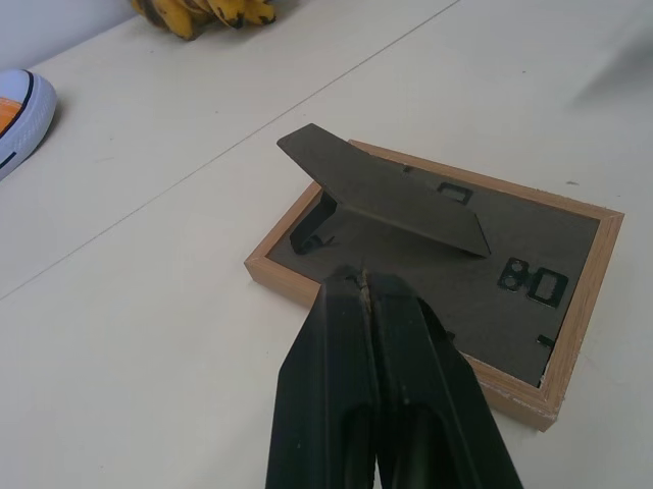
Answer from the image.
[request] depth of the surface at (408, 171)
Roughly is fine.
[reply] Seen from the camera, the surface at (408, 171) lies at a depth of 24 cm.
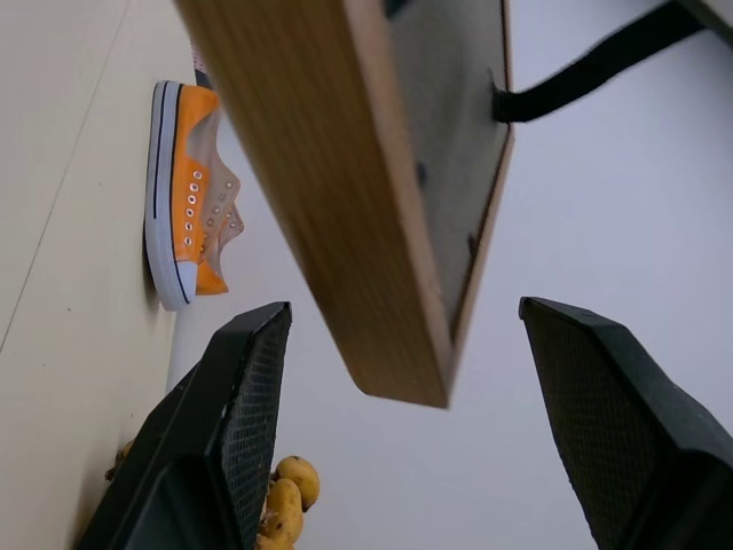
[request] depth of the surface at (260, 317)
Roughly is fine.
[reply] Seen from the camera, the surface at (260, 317) lies at a depth of 9 cm.
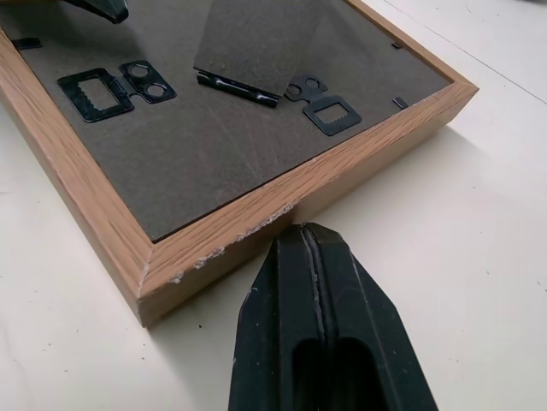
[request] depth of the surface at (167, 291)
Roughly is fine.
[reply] Seen from the camera, the surface at (167, 291) lies at a depth of 7 cm.
